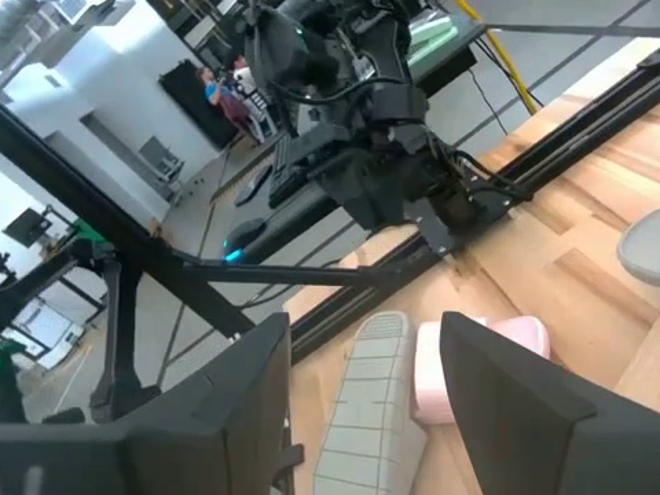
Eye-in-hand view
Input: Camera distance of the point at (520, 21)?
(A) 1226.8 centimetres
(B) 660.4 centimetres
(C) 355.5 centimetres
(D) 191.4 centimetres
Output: (C)
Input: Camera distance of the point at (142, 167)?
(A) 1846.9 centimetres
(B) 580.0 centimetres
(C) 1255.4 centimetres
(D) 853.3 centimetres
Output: (B)
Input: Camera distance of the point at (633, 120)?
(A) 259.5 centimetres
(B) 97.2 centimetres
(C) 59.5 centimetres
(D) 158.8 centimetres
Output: (C)
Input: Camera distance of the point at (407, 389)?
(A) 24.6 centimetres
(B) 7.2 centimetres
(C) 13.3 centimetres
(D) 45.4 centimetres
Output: (D)
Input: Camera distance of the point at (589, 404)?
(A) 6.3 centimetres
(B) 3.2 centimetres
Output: (A)
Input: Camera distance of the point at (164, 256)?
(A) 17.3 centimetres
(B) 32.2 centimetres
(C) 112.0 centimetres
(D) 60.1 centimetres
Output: (D)
